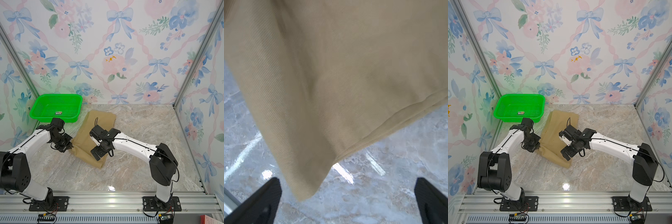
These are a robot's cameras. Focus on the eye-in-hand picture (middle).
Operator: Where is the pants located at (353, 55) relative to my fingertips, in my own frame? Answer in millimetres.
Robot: 1 mm right, 63 mm up, 103 mm forward
